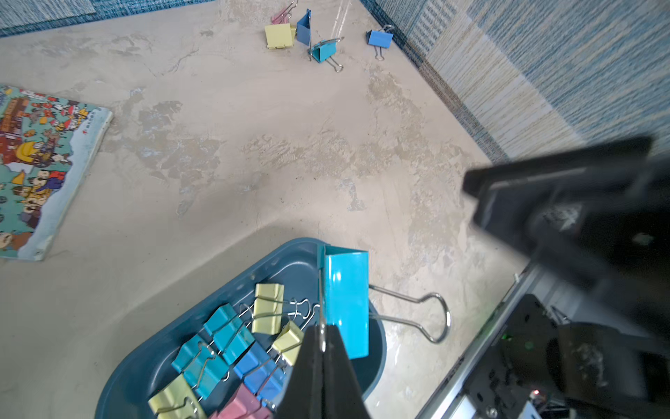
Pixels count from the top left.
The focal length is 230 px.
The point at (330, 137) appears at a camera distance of 39.9 centimeters.
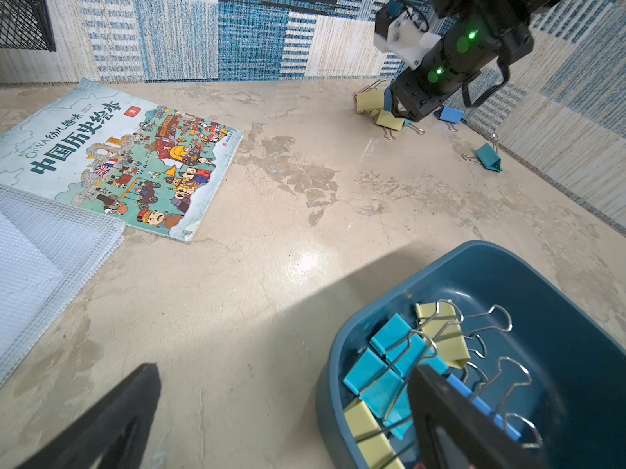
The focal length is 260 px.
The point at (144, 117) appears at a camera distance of 31.4 centimeters.
